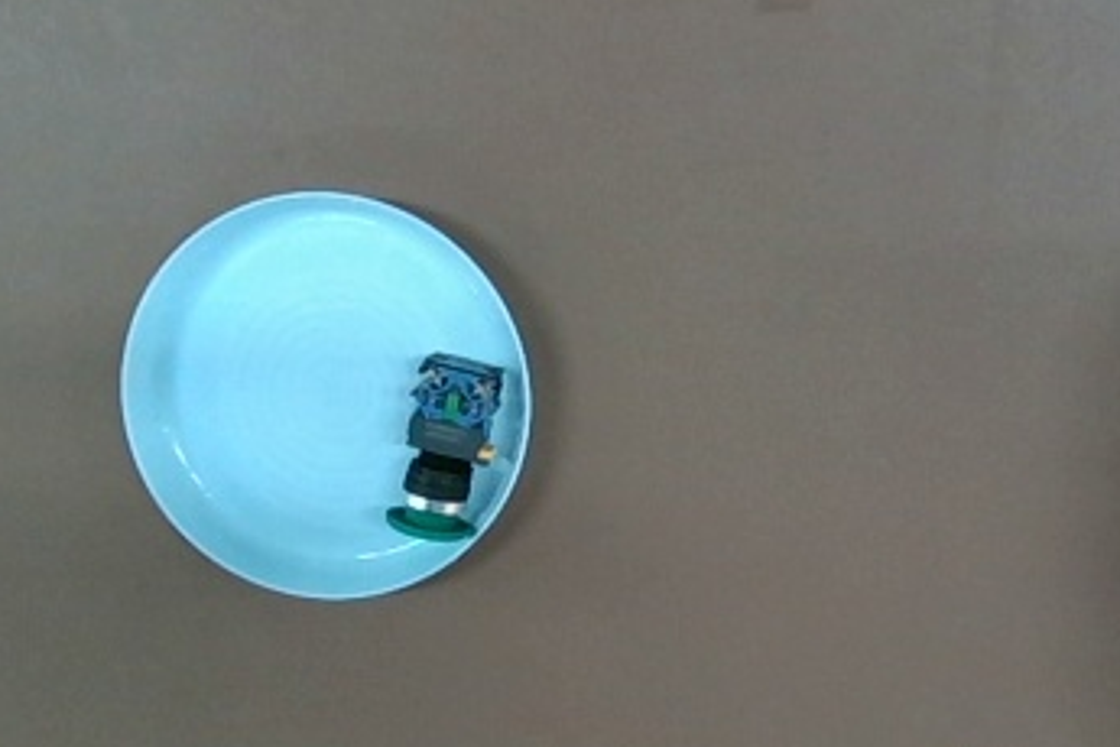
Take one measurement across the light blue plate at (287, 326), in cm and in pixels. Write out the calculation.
Real size ≈ 18.2 cm
Edges: (324, 193), (324, 595)
Size in pixels = 595 − 193 = 402 px
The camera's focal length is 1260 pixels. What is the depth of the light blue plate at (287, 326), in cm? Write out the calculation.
Distance = focal length × real size / size in pixels = 1260 × 18.2 / 402 = 57.0 cm
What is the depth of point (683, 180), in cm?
55.5
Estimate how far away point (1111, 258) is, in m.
0.552
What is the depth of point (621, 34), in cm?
54.8
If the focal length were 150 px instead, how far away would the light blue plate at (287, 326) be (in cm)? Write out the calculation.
Distance = focal length × real size / size in pixels = 150 × 18.2 / 402 = 6.8 cm
